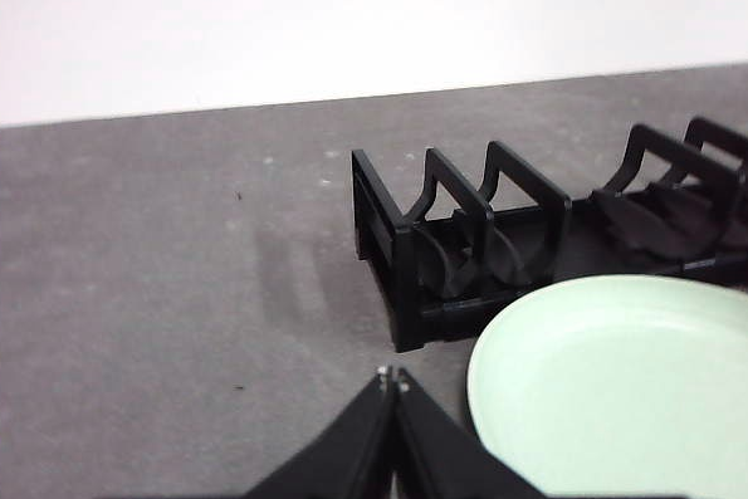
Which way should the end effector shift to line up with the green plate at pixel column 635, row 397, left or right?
Right, I think.

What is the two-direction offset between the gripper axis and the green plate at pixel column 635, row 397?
Move the gripper 12.2 centimeters right and 8.8 centimeters down.

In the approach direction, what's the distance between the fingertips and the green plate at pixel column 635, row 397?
Estimated 13.3 centimeters.

